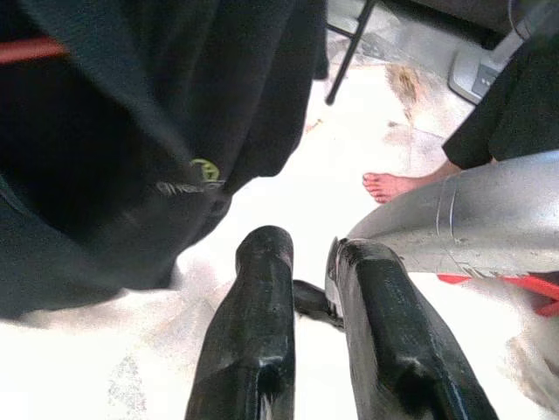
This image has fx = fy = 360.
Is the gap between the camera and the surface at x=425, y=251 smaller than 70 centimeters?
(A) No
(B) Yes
(B) Yes
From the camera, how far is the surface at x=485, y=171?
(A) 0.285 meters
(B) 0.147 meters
(A) 0.285 meters
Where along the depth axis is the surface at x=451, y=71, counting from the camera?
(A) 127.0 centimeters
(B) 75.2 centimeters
(A) 127.0 centimeters
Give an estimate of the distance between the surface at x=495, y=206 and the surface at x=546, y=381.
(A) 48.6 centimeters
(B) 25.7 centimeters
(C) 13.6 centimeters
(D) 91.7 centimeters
(D) 91.7 centimeters
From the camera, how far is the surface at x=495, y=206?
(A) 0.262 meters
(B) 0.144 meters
(A) 0.262 meters
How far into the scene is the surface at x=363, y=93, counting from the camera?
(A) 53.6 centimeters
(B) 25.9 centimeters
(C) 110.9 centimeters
(C) 110.9 centimeters
